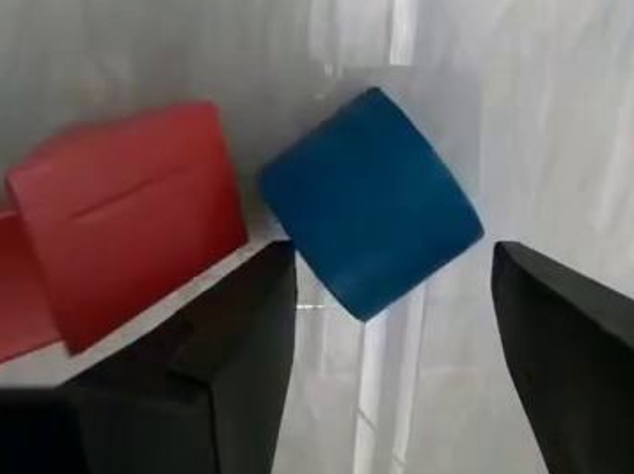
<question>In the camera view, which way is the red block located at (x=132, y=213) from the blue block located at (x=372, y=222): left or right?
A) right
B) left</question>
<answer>B</answer>
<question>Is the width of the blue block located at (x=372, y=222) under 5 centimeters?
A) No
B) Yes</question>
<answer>B</answer>
